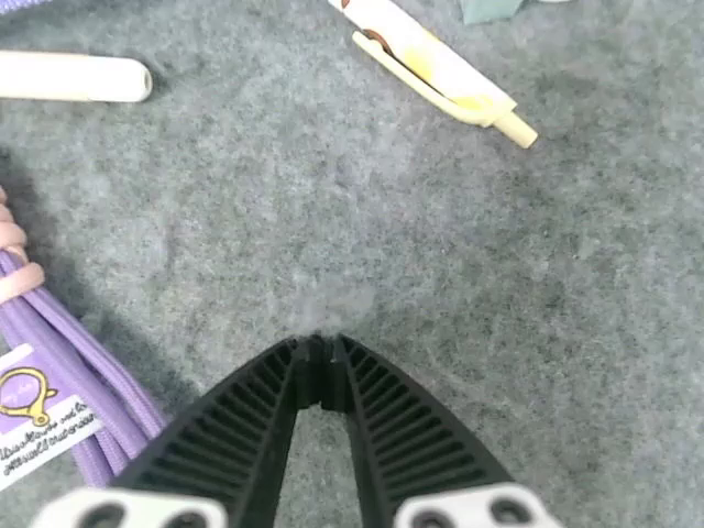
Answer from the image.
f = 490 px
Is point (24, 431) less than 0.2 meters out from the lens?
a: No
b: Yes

b

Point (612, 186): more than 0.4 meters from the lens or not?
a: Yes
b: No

b

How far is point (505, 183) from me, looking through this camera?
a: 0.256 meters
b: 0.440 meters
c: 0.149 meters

c

